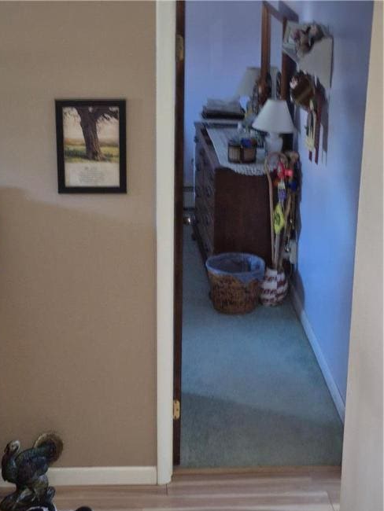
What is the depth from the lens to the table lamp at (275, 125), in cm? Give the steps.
Edges: (269, 99), (279, 152)
True size across the view ≈ 33.0 cm
Size in the image = √((279 − 269)² + (152 − 99)²) = 54 px
Focal length ≈ 790 px
Depth = focal length × true size ÷ size in the image = 790 × 33.0 ÷ 54 = 482.8 cm
